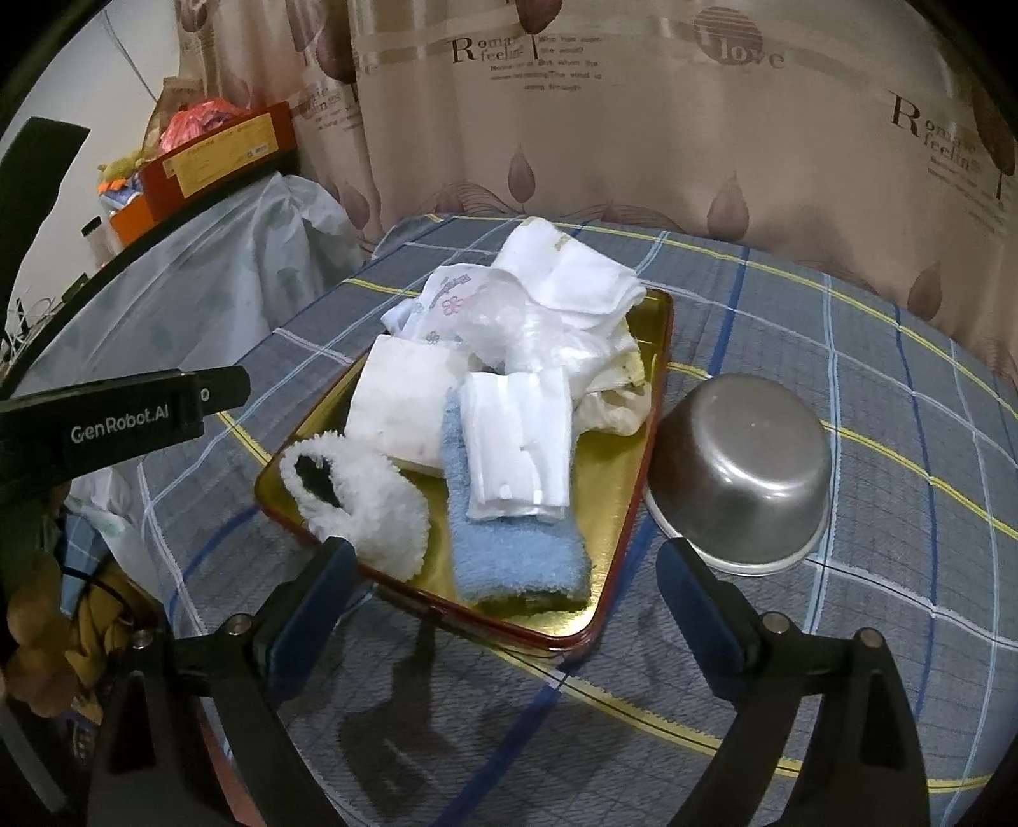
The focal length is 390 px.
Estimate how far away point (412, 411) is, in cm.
20.2
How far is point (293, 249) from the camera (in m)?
0.680
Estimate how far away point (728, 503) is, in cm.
16.0
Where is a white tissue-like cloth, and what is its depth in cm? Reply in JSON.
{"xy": [383, 515], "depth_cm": 15.3}
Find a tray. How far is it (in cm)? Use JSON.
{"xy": [609, 466], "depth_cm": 21.1}
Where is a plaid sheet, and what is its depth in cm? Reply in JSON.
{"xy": [418, 724], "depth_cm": 13.0}
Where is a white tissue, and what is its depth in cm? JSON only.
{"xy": [517, 417], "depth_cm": 16.3}
